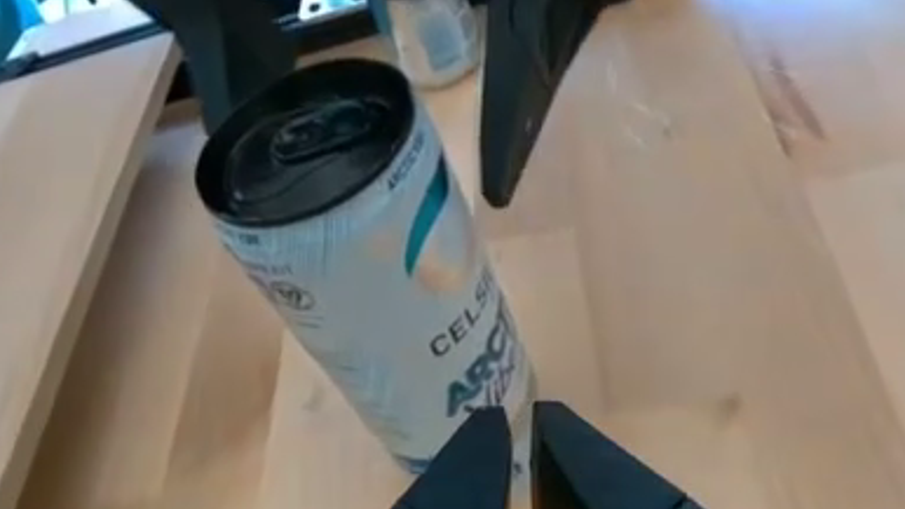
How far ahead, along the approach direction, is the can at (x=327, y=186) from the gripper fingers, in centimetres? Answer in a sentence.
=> In the gripper's forward direction, the gap from the tips to the can at (x=327, y=186) measures 5.8 centimetres.
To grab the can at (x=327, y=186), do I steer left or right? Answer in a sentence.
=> Measured against the claw, the can at (x=327, y=186) lies left.
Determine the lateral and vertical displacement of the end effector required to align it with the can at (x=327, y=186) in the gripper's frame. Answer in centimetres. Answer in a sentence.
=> In the gripper frame, pointing the fingers straight at the can at (x=327, y=186) calls for a shift of 3.3 centimetres to the left and 2.5 centimetres up.
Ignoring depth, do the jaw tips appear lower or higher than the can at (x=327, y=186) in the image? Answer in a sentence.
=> In the image, the jaw tips appear lower than the can at (x=327, y=186).
